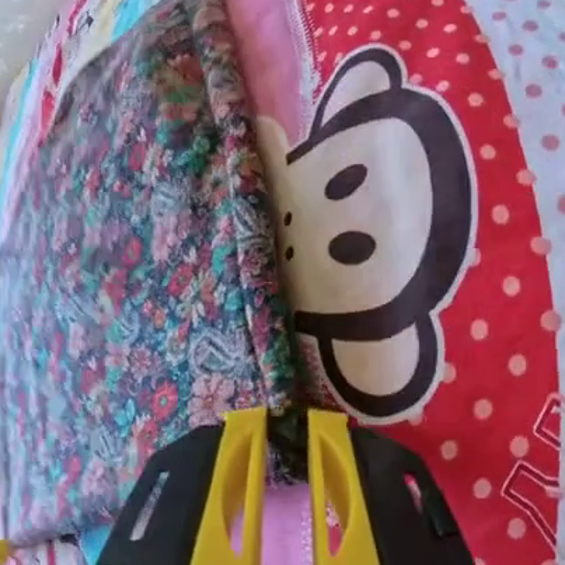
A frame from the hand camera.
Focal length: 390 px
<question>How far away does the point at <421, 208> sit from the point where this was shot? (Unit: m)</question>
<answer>0.164</answer>
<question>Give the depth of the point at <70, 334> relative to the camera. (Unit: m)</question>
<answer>0.327</answer>
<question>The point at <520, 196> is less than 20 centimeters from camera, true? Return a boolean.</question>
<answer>true</answer>
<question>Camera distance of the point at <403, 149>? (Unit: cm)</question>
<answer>17.8</answer>
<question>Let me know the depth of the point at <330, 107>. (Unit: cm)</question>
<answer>21.6</answer>
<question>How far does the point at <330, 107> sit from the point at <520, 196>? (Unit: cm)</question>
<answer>11.7</answer>
